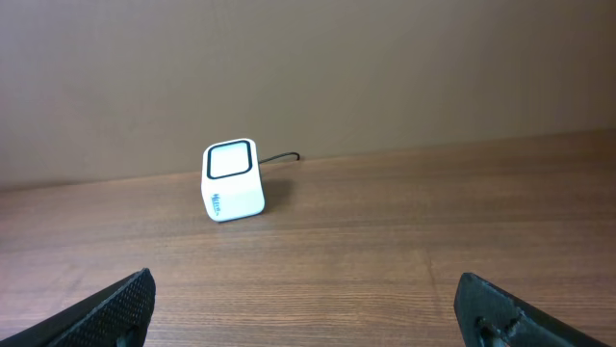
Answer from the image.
Estimate the distance between the camera and point (186, 257). Answer in millimetres.
About 414 millimeters
Of the two, point (489, 94) and point (70, 313), which one is farther back?
Point (489, 94)
Which one is farther, camera-wise: point (587, 311) or point (406, 232)?
Point (406, 232)
How far is it from point (186, 257) over to point (489, 94) in millimetres?
About 560 millimeters
Find the distance between point (272, 138) and the camera. Answer in millimetres.
About 627 millimeters
